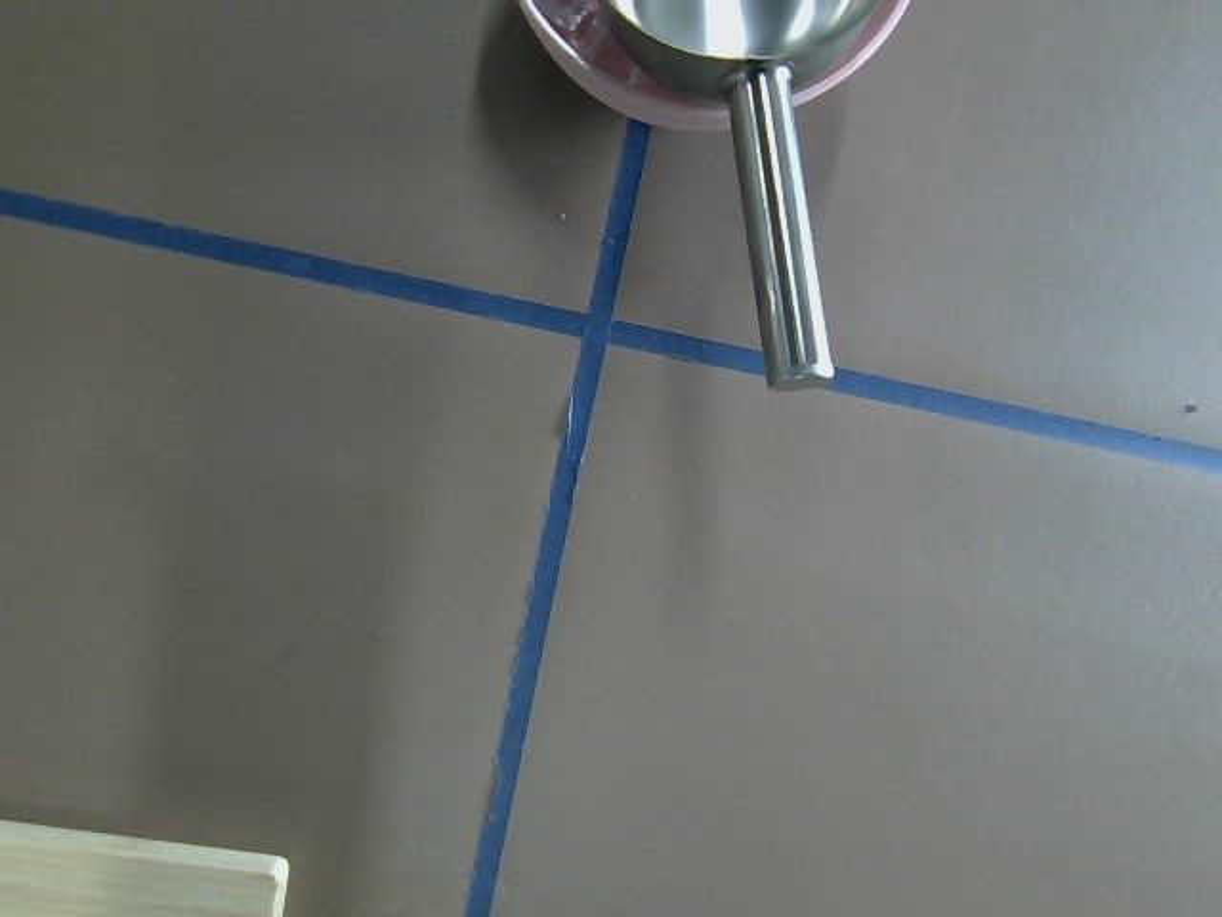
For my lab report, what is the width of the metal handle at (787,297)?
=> 17 mm
